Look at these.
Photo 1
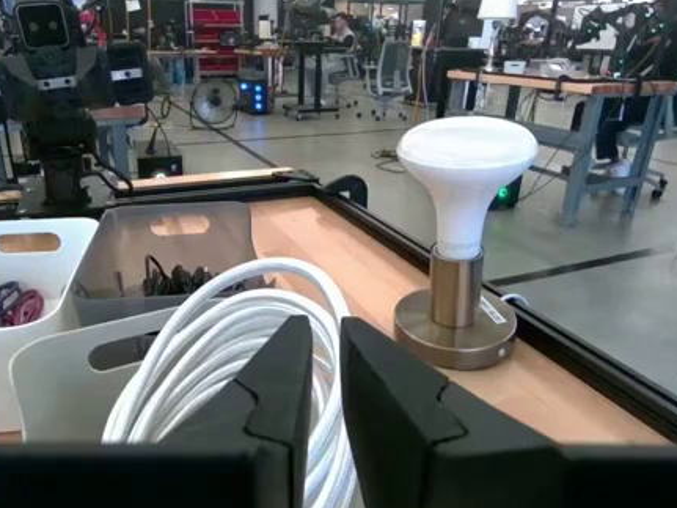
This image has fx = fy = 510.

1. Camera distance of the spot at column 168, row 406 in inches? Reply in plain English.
The spot at column 168, row 406 sits about 10.2 inches away.
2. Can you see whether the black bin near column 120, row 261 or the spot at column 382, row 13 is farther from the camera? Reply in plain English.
The more distant is the spot at column 382, row 13.
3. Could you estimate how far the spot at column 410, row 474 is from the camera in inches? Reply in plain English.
2.8 inches, roughly.
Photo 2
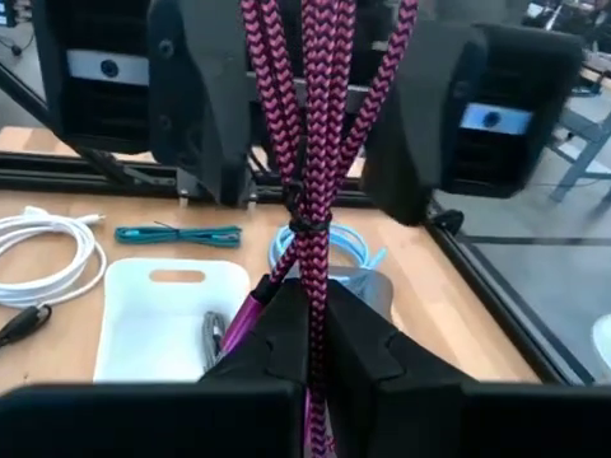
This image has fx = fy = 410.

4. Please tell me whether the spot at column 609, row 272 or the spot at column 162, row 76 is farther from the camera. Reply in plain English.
The spot at column 609, row 272 sits farther back.
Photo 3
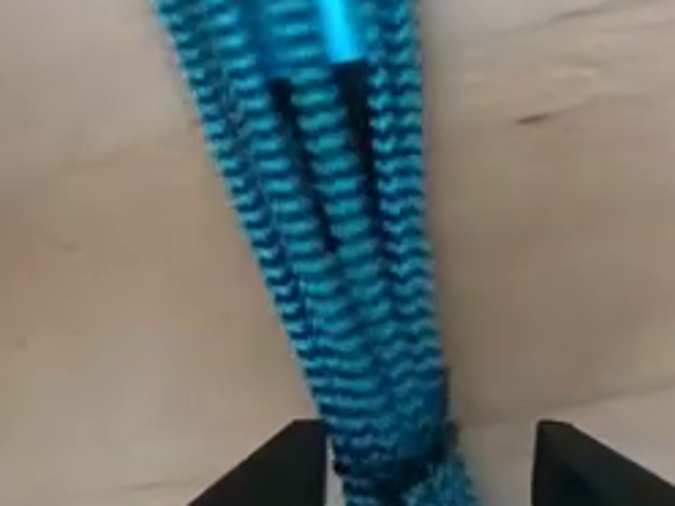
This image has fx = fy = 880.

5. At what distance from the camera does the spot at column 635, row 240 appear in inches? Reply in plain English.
4.3 inches from the camera.
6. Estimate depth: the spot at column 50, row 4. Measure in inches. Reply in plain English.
4.7 inches or so.
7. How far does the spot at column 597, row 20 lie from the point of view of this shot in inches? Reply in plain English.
Approximately 4.2 inches.
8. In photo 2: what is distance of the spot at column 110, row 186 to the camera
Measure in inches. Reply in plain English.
Looks like 23.1 inches.
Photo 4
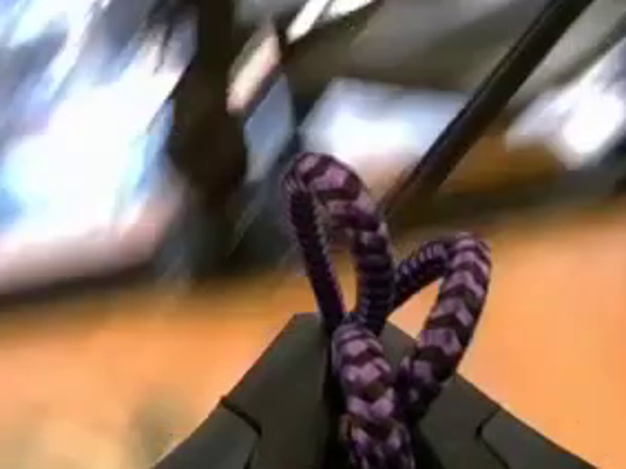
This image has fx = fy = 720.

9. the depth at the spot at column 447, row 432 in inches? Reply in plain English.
I'd estimate 2.8 inches.
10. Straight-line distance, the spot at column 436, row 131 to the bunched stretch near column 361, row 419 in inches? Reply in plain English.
Just about 20.6 inches.
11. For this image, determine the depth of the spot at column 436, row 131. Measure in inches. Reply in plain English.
Roughly 22.9 inches.
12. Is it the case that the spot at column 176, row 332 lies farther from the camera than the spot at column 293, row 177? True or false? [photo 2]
true
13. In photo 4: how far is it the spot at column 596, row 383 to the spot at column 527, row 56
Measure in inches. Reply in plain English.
Best guess: 9.8 inches.
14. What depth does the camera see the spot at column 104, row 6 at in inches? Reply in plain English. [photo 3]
4.6 inches, roughly.
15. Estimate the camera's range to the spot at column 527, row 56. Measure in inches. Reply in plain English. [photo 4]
Somewhere near 22.0 inches.
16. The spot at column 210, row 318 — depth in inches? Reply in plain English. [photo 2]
It's roughly 17.5 inches from the lens.
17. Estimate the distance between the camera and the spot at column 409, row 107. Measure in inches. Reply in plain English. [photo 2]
Roughly 4.4 inches.
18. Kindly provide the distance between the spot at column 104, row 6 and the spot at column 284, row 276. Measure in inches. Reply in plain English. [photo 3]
Straight line: 1.7 inches.
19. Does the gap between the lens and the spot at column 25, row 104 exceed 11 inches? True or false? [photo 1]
true
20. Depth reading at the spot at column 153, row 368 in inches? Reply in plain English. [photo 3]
It's roughly 4.9 inches from the lens.
